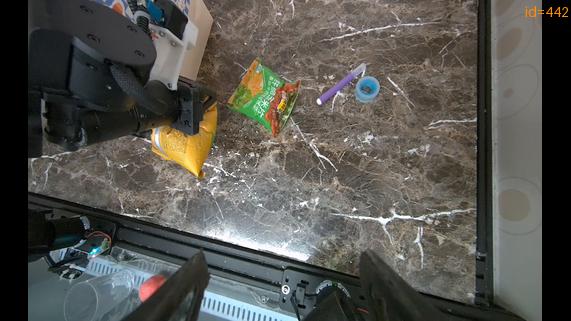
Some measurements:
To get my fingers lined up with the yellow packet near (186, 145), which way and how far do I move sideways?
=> left by 15.9cm
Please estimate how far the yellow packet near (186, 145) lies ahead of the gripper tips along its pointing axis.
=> 20.5cm
